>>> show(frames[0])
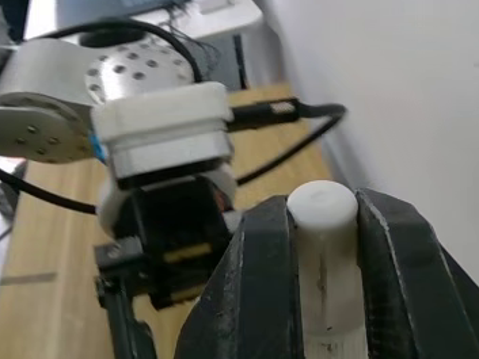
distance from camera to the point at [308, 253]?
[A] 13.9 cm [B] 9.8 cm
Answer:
[B] 9.8 cm
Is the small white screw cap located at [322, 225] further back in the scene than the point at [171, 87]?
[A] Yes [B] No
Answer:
[B] No
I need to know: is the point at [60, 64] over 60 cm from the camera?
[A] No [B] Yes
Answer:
[A] No
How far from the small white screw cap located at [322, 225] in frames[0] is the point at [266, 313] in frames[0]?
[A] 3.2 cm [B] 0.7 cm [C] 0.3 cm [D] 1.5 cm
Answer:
[A] 3.2 cm
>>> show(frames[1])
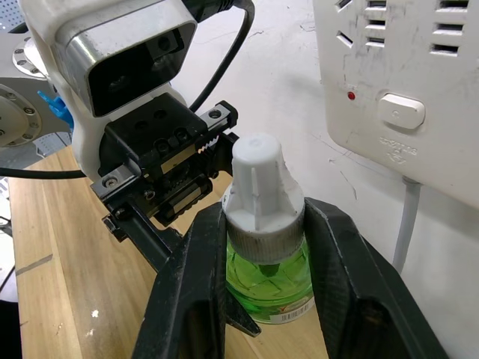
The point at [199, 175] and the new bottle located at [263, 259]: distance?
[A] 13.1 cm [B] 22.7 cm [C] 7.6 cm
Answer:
[C] 7.6 cm
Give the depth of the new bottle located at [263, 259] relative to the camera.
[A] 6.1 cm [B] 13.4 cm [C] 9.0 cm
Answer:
[C] 9.0 cm
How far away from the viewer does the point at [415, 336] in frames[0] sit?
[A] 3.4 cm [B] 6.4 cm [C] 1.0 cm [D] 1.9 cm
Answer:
[B] 6.4 cm
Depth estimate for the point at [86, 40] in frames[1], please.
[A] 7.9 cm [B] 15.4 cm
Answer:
[A] 7.9 cm
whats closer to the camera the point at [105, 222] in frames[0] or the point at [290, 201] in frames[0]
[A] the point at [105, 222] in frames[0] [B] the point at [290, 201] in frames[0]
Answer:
[B] the point at [290, 201] in frames[0]
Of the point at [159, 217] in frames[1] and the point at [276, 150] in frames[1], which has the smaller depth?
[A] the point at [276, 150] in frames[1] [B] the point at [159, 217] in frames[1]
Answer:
[A] the point at [276, 150] in frames[1]
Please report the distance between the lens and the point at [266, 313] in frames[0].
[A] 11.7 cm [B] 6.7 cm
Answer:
[B] 6.7 cm
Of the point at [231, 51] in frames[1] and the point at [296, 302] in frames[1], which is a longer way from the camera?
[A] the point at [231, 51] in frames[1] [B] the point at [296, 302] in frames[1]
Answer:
[A] the point at [231, 51] in frames[1]
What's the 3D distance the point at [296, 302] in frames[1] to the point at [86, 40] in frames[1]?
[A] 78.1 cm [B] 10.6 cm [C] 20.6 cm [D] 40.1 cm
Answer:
[B] 10.6 cm
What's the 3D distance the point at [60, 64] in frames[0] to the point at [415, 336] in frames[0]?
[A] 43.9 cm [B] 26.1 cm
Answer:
[B] 26.1 cm
